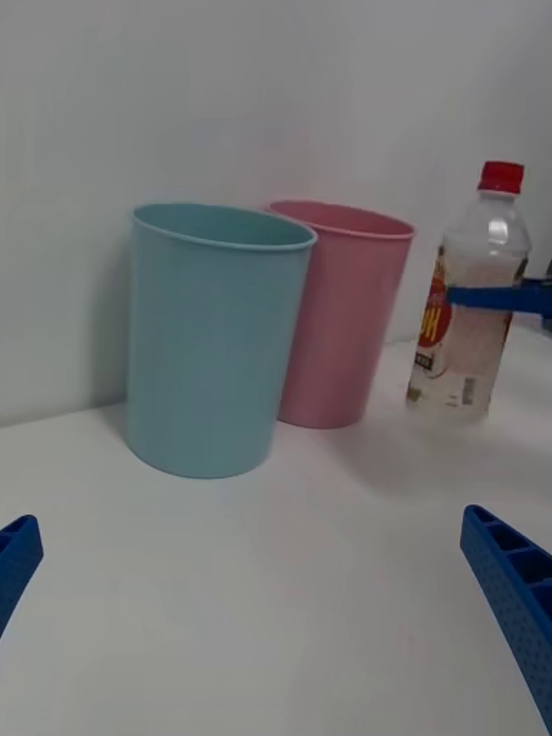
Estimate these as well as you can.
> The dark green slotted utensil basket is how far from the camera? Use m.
The camera can't see the dark green slotted utensil basket from here.
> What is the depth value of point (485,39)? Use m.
It's 0.738 meters away.
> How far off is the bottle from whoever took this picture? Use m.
It's roughly 0.534 meters from the lens.
